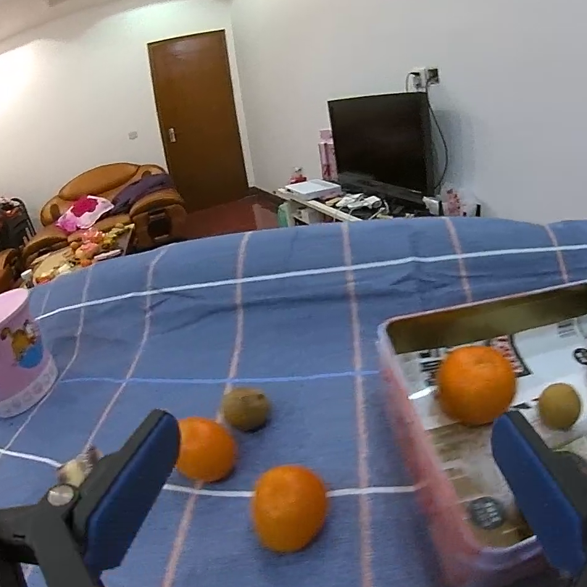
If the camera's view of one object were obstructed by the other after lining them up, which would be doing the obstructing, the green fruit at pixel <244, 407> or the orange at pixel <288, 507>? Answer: the orange
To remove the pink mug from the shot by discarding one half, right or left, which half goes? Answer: left
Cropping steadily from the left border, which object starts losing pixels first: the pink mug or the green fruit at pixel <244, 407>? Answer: the pink mug
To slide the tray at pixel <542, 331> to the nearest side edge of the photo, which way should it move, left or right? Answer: right
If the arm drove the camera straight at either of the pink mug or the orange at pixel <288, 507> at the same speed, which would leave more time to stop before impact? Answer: the pink mug
